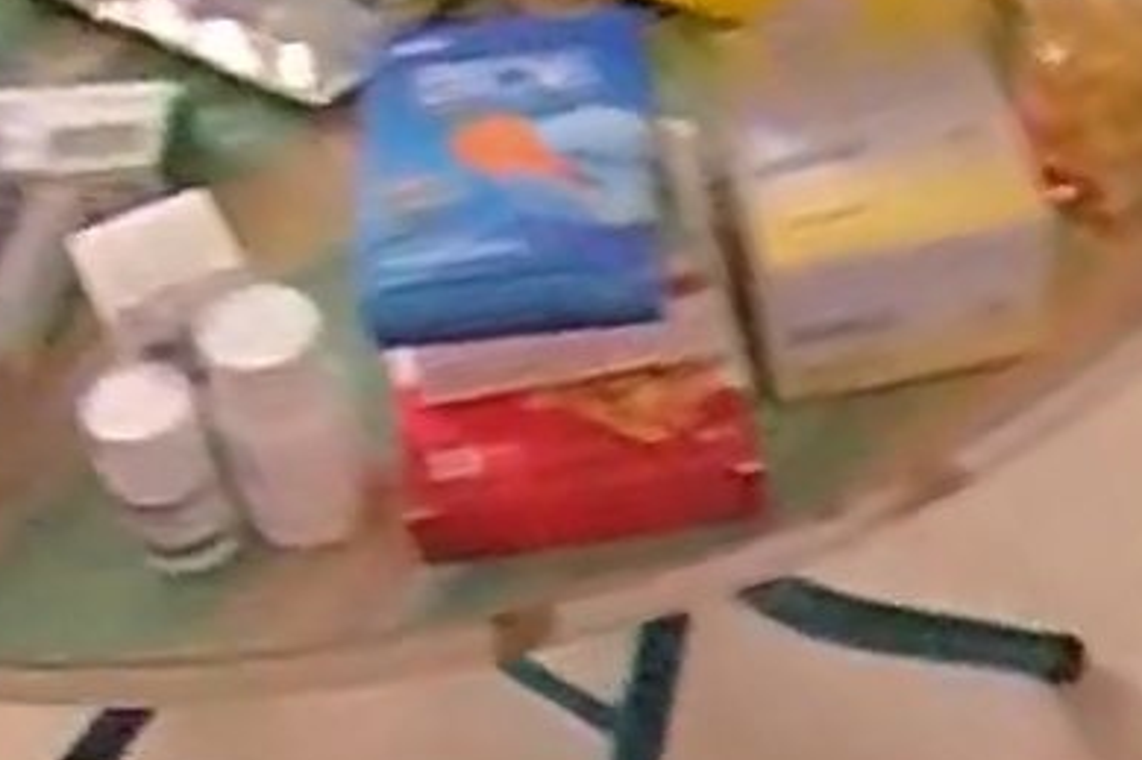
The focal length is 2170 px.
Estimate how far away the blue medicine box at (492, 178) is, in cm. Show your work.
Edges: (511, 14), (511, 337)
True span ≈ 7.9 cm
Apparent span = 337 − 14 = 323 px
Distance = focal length × true span ÷ apparent span = 2170 × 7.9 ÷ 323 = 53.1 cm
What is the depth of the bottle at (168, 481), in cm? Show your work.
Edges: (120, 364), (195, 573)
True span ≈ 5.2 cm
Apparent span = √((195 − 120)² + (573 − 364)²) = 222 px
Distance = focal length × true span ÷ apparent span = 2170 × 5.2 ÷ 222 = 50.8 cm
